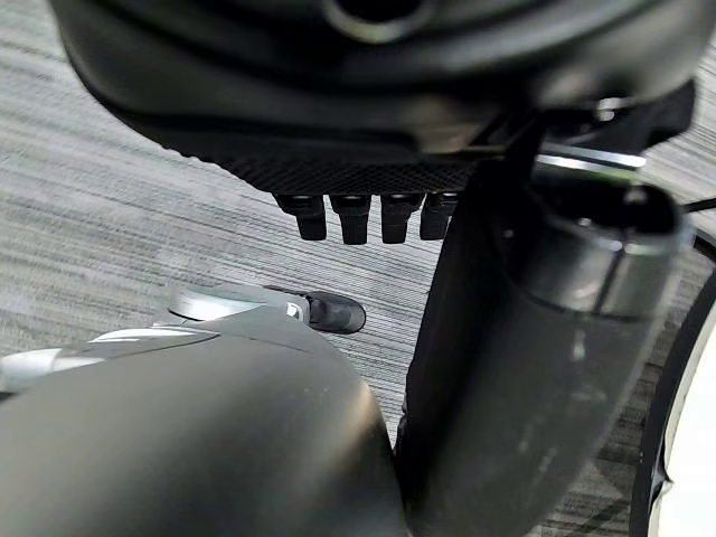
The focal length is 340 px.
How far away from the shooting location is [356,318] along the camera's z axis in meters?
0.579

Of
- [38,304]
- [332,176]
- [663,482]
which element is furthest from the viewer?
[38,304]

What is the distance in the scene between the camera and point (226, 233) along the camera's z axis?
57.2 cm

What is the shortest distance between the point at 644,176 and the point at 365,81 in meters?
0.881

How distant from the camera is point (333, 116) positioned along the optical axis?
0.166ft

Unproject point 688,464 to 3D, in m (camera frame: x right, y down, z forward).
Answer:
(0.269, 0.156, 0.287)

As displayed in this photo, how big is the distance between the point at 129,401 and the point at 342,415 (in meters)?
0.048

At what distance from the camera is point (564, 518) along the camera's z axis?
0.654 m

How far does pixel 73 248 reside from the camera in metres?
0.536

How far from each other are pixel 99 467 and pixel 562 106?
0.088 metres

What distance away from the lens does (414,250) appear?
2.037 ft

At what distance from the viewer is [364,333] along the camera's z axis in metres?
0.603

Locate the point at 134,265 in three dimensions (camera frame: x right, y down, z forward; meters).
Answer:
(-0.385, -0.027, 0.550)

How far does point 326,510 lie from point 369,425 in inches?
1.16

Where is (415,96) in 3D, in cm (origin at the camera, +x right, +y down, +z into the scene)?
(0.6, -2.5, 4.6)

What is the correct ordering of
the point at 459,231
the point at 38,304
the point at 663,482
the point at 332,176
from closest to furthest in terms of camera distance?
the point at 459,231 → the point at 332,176 → the point at 663,482 → the point at 38,304

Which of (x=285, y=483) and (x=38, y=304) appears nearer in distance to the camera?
(x=285, y=483)

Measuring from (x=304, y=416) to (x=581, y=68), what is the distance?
8.3cm

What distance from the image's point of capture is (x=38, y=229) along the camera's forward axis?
0.529 meters

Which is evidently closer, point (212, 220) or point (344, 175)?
point (344, 175)

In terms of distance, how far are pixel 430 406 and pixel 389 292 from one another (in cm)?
55.2

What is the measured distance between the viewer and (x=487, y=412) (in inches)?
1.97
